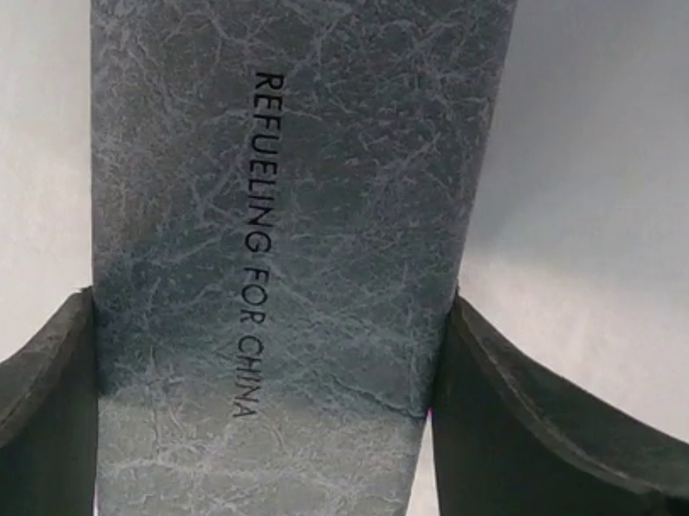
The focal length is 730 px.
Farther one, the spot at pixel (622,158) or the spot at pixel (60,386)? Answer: spot at pixel (622,158)
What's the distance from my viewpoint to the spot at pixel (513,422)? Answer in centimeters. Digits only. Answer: 9.5
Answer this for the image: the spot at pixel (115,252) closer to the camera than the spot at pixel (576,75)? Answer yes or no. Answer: yes
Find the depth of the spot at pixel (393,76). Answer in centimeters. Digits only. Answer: 11.2
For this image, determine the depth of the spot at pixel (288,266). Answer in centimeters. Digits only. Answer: 12.5
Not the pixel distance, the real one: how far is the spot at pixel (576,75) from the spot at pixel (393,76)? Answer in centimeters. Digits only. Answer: 5.4
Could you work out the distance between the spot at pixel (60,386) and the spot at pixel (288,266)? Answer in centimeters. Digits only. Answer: 4.3
